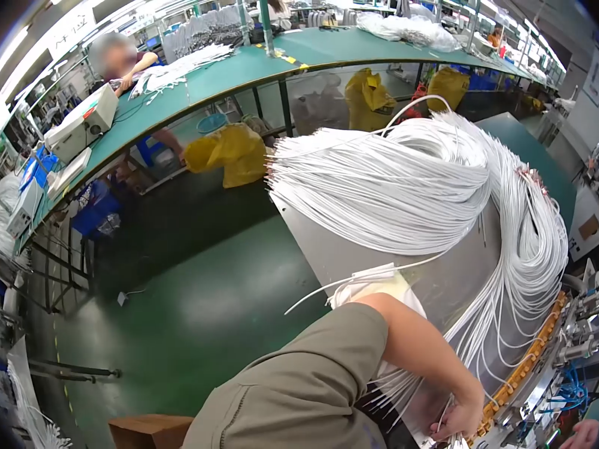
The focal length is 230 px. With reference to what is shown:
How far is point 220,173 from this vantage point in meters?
1.610

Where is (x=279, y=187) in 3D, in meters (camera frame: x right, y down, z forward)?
(-0.042, -0.077, 0.481)

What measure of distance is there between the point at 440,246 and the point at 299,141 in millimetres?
374

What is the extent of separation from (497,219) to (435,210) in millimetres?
341

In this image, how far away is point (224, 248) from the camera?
1330 millimetres

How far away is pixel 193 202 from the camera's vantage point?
1.635 m

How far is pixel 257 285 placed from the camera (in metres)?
1.152

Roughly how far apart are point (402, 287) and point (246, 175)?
127.3cm

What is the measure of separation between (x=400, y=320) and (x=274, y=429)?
0.210 m

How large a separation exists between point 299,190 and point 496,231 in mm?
540

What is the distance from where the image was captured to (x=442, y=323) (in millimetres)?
336

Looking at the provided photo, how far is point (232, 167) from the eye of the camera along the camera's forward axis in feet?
4.771

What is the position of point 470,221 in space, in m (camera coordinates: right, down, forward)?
(0.351, -0.012, 0.381)

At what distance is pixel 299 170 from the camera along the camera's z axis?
0.468 m

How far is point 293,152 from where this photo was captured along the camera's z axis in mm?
480

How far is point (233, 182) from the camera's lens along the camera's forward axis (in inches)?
59.32

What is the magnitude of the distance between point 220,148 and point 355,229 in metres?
0.918

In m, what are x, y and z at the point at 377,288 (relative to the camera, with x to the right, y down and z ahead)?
(0.133, 0.109, 0.366)
